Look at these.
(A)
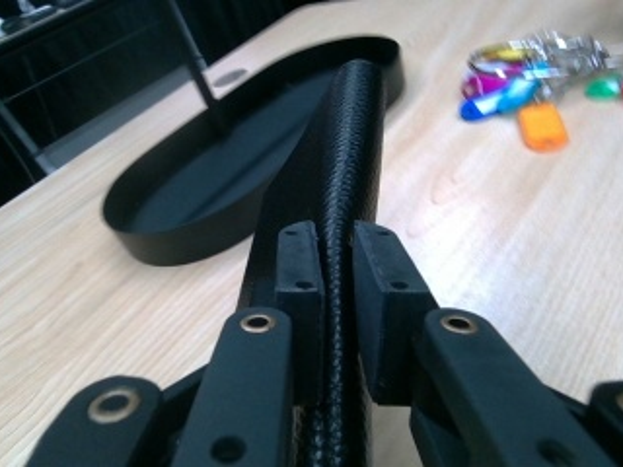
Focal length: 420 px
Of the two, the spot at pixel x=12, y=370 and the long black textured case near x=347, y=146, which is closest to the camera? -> the long black textured case near x=347, y=146
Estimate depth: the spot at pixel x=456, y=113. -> roughly 31.3 centimeters
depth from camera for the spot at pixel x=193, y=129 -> roughly 38.8 centimeters
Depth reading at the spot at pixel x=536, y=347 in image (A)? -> roughly 16.9 centimeters
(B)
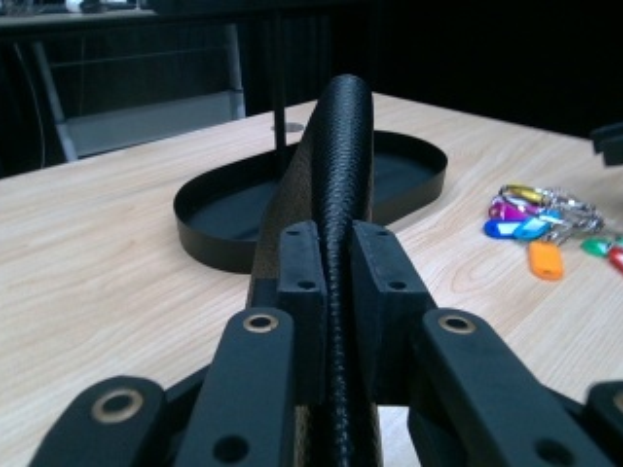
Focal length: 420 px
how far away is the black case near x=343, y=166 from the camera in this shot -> roughly 15.3 centimeters
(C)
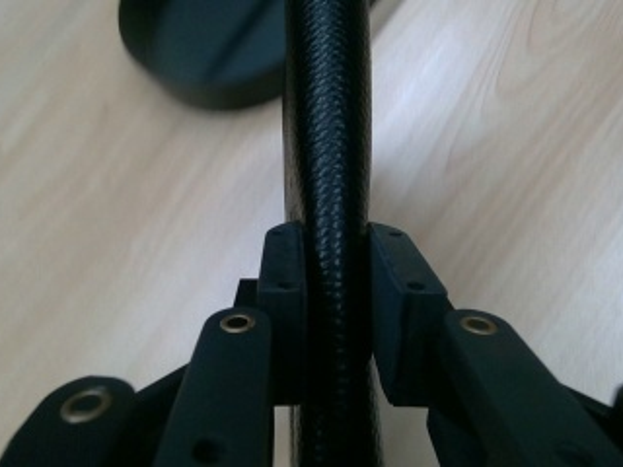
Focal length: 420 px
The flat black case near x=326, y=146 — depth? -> roughly 10.5 centimeters
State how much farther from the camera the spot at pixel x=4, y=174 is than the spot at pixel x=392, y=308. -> roughly 21.2 centimeters
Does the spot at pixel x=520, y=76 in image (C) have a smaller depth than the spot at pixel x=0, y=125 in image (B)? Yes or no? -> yes
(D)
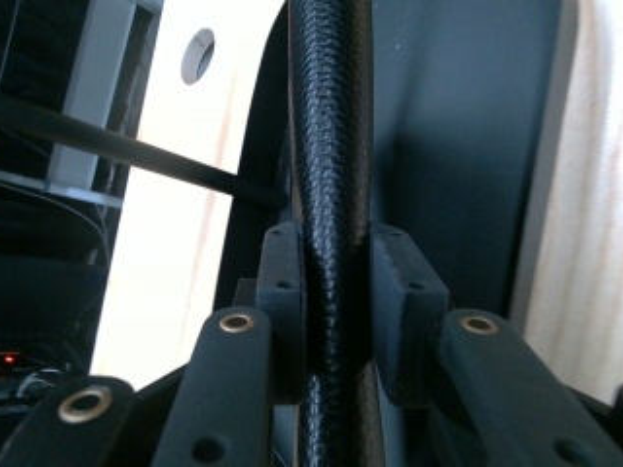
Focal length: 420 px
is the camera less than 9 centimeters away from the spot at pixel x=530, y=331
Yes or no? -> no
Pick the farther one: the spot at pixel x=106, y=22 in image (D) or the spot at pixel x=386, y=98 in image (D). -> the spot at pixel x=106, y=22 in image (D)
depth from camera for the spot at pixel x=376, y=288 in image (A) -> roughly 8.0 centimeters
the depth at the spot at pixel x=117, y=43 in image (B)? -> roughly 162.1 centimeters
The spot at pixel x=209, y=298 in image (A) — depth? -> roughly 24.7 centimeters
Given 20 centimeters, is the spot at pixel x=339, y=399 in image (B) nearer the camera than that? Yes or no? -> yes
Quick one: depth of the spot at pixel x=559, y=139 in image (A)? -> roughly 25.4 centimeters
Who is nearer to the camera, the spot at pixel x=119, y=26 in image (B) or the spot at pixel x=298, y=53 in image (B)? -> the spot at pixel x=119, y=26 in image (B)
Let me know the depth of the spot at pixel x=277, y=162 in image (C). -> roughly 24.1 centimeters
